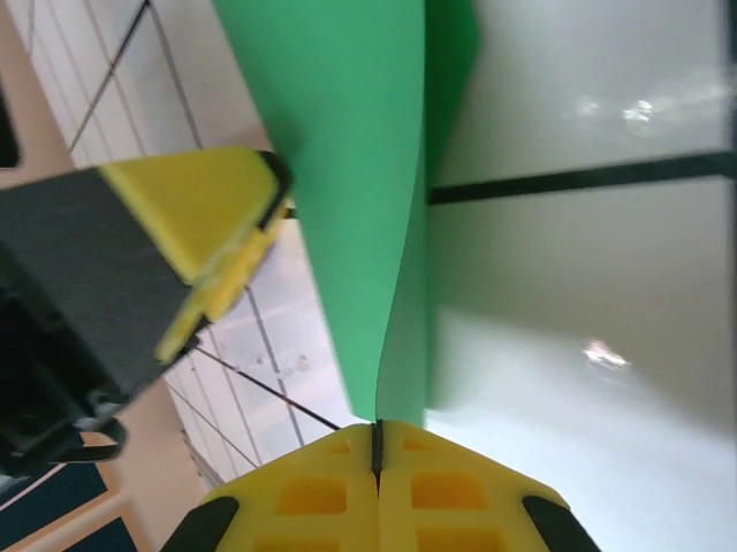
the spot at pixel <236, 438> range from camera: 38.6 centimeters.
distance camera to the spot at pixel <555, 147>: 8.2 centimeters.
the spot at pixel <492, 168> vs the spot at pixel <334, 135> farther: The spot at pixel <334, 135>.
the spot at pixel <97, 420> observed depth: 12.6 centimeters.
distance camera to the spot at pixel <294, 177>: 15.0 centimeters.
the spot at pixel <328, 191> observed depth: 13.7 centimeters.
